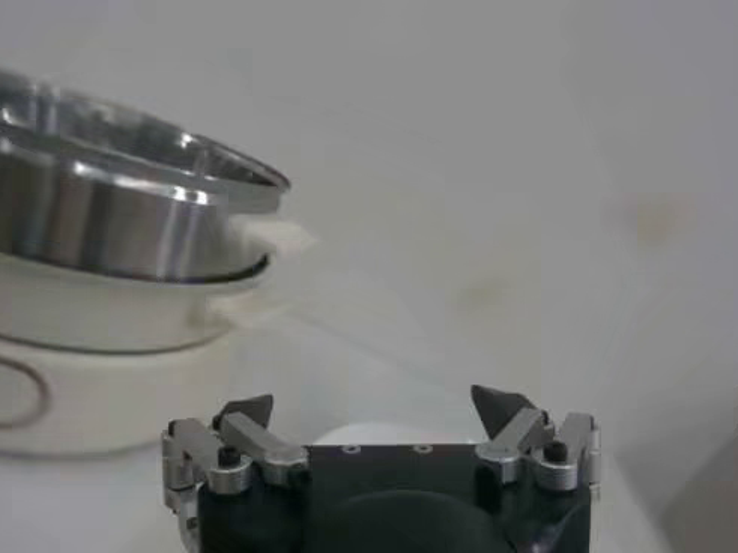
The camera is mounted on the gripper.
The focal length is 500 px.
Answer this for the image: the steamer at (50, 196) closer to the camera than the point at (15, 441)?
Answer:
yes
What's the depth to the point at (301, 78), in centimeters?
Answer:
71.1 cm.
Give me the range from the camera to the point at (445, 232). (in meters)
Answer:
Looks like 0.708 m.
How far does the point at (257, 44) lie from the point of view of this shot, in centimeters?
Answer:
Its depth is about 71.3 cm.
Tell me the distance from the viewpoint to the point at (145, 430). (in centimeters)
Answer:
Maybe 34.4 cm.
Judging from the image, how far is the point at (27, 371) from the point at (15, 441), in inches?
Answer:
It comes to 2.1 in.
